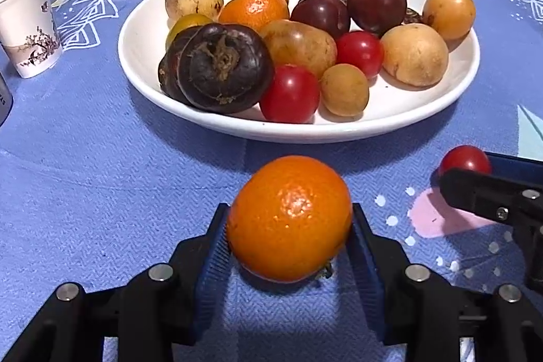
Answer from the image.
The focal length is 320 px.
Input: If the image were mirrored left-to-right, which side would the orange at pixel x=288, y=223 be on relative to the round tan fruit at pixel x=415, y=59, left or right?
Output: right
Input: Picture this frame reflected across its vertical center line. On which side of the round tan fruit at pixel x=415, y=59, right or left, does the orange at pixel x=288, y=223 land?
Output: right
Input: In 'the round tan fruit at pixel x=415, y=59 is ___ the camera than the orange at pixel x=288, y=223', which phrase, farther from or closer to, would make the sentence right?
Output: farther from
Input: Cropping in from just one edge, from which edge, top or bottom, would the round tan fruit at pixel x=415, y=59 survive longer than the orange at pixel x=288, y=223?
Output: bottom
